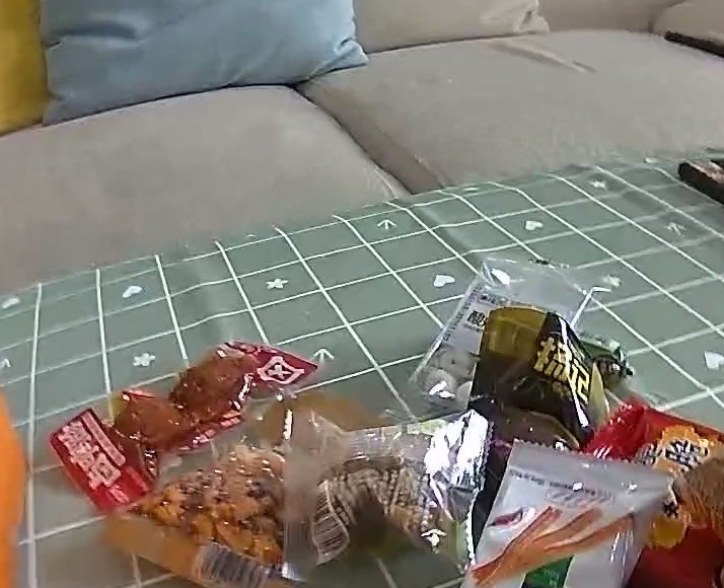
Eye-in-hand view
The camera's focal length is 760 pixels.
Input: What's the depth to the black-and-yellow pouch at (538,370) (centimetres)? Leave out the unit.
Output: 30.5
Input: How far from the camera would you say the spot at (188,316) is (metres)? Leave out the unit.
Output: 0.466
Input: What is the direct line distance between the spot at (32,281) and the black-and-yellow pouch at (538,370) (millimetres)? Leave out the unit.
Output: 425
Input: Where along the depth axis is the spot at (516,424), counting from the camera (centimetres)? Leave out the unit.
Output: 29.5
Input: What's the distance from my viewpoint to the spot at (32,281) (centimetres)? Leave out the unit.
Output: 56.3
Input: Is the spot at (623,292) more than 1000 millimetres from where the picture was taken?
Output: no
